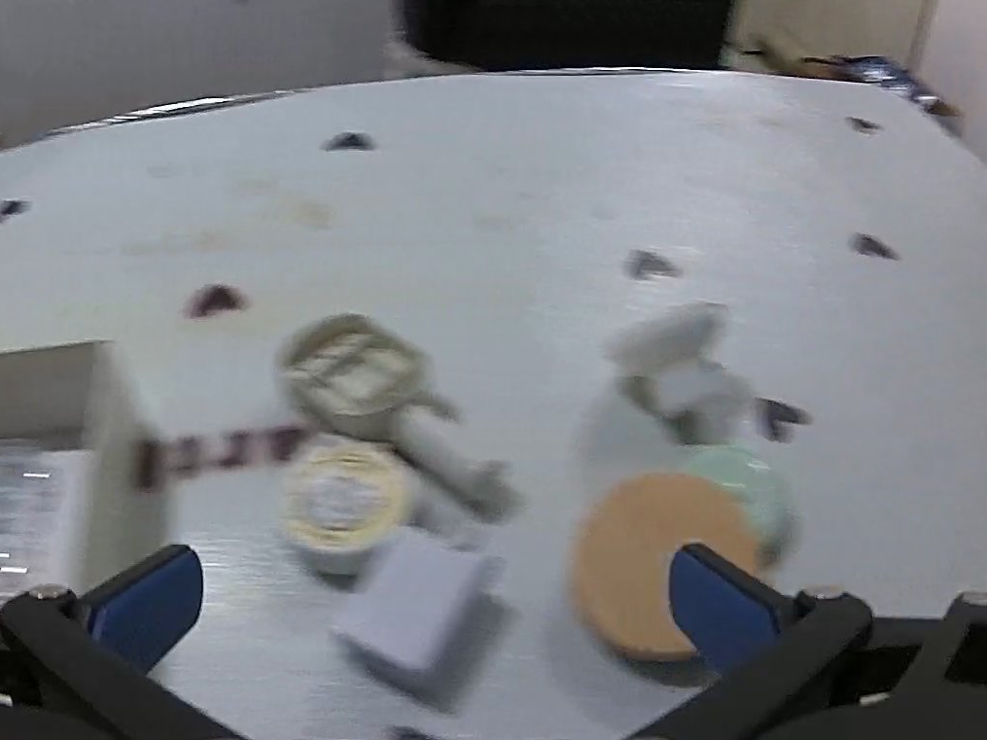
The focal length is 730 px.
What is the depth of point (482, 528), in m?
0.273
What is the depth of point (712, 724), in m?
0.060
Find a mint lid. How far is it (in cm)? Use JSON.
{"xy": [753, 483], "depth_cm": 26.3}
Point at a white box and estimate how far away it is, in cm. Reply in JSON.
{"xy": [115, 437], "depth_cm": 26.6}
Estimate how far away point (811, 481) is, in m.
0.280
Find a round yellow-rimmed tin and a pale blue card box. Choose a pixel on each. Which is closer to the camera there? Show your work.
Round yellow-rimmed tin: pixel (344, 500), depth: about 26.3 cm
Pale blue card box: pixel (417, 616), depth: about 22.4 cm
Comparison: 22.4 < 26.3
Closer to the camera: pale blue card box
